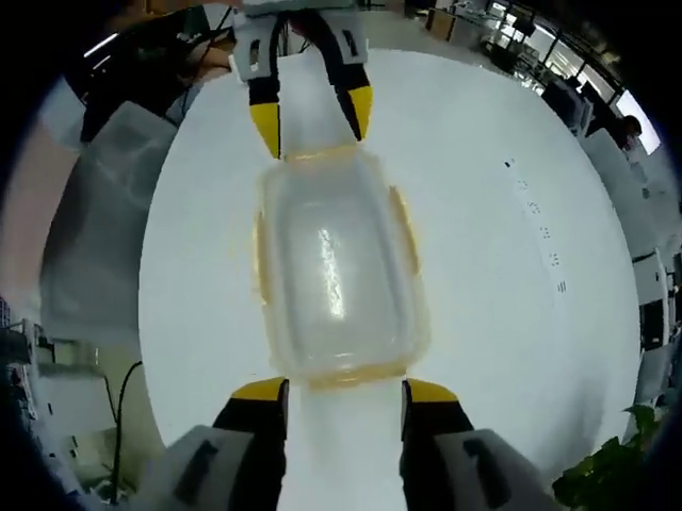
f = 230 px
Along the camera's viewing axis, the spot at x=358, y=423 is 0.181 metres out.
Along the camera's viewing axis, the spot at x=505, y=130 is 0.284 metres out.
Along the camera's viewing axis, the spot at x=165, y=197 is 0.254 metres out.
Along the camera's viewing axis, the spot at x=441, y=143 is 0.263 metres out.
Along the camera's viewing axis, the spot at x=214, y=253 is 0.227 metres out.
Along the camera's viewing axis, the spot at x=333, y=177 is 0.247 metres out.
